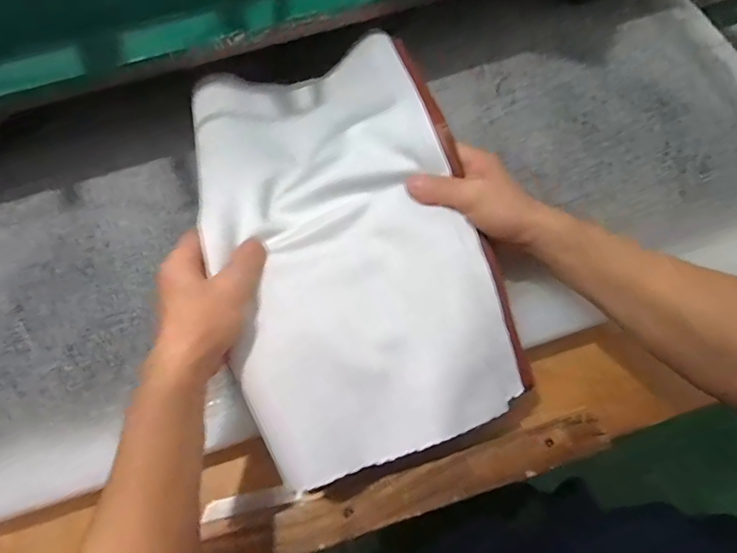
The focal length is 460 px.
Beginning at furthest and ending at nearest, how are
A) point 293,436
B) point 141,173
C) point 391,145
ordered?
point 141,173, point 391,145, point 293,436

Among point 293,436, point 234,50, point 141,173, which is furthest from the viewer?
point 141,173

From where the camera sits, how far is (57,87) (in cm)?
46.5

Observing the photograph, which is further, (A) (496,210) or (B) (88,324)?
(B) (88,324)

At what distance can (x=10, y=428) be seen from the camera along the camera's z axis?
43.4 centimetres

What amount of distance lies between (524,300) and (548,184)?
141 mm

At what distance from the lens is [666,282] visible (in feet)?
1.156

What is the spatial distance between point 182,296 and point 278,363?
0.313 ft

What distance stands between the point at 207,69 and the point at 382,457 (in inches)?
18.19

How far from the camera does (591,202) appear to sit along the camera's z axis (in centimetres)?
50.6

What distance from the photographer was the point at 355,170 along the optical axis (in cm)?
42.1

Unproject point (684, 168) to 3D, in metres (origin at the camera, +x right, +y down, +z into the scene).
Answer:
(0.346, -0.118, 0.507)

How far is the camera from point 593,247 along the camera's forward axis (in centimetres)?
37.5

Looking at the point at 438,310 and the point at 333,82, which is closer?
the point at 438,310

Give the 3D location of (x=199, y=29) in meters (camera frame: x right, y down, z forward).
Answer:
(-0.164, -0.240, 0.450)

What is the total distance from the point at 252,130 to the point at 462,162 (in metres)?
0.208

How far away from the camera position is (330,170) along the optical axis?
1.395 ft

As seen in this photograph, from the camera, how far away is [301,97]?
0.510m

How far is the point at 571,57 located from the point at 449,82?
0.165 meters

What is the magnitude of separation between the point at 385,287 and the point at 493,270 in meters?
0.094

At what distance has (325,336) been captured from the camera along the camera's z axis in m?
0.392

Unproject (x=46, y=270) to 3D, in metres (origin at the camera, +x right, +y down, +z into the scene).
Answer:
(-0.350, -0.006, 0.503)

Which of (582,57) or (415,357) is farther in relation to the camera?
(582,57)
